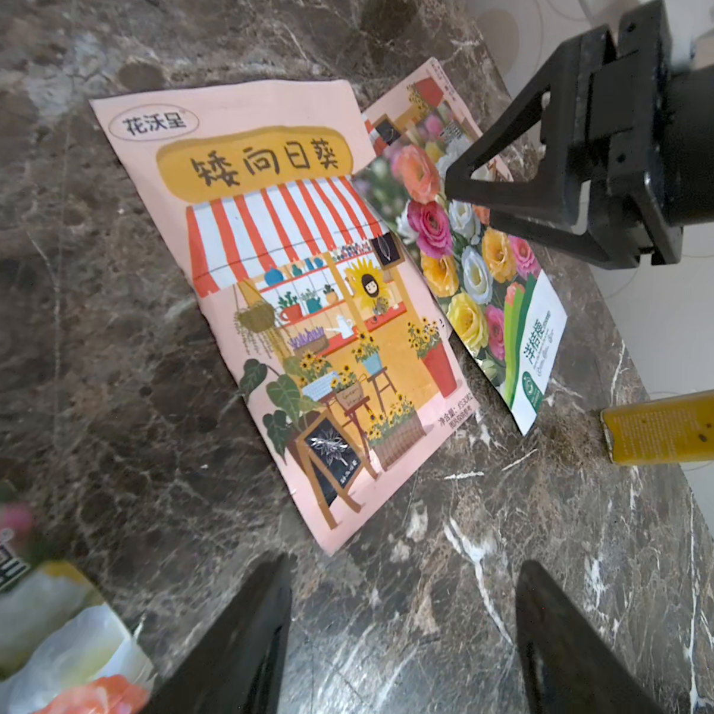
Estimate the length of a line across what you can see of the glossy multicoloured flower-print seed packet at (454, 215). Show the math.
Actual size ≈ 20.0 cm
Opposite edges: (380, 98), (552, 370)
Size in pixels = √((552 - 380)² + (370 - 98)²) = 322 px
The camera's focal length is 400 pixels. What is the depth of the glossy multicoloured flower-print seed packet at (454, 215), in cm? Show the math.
Distance = focal length · actual size / size in pixels = 400 · 20.0 / 322 = 24.8 cm
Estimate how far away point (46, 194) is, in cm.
12.3
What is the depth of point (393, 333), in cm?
19.7
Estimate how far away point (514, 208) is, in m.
0.183
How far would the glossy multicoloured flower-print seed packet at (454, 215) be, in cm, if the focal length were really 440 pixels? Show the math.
Distance = focal length · actual size / size in pixels = 440 · 20.0 / 322 = 27.3 cm
